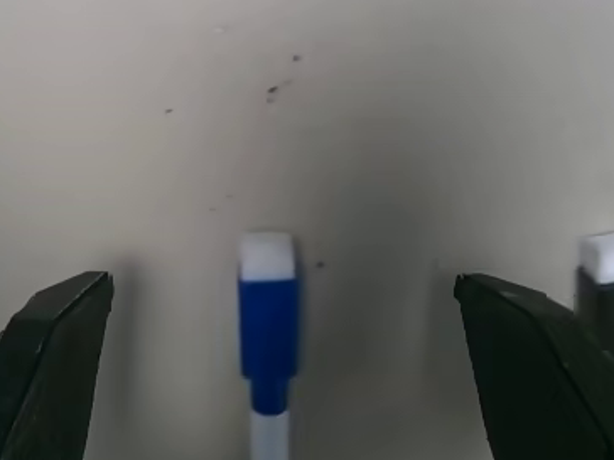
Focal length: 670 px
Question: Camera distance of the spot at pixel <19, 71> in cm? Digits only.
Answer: 11.8

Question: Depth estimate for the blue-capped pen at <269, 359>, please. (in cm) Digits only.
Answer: 14.3

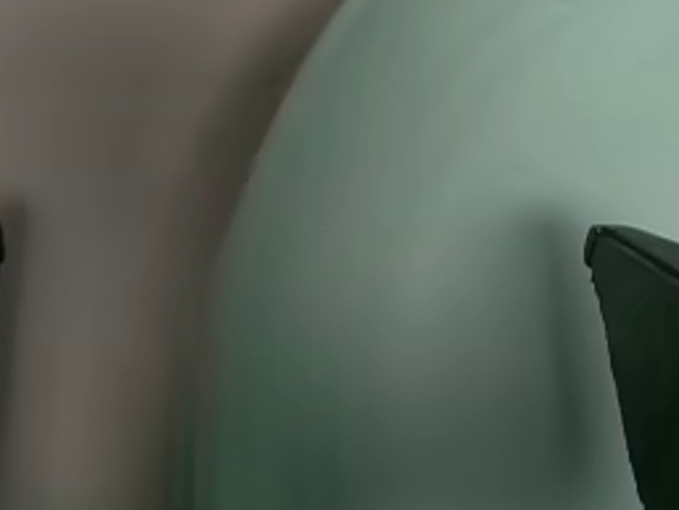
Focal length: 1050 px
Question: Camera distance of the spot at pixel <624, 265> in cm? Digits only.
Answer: 11.9

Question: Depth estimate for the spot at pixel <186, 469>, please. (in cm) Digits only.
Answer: 13.8

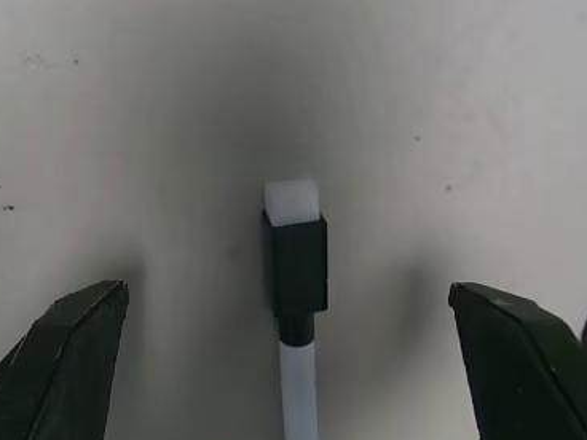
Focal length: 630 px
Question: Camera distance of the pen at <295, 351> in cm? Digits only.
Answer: 15.2

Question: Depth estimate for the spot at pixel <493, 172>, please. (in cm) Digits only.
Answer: 14.8

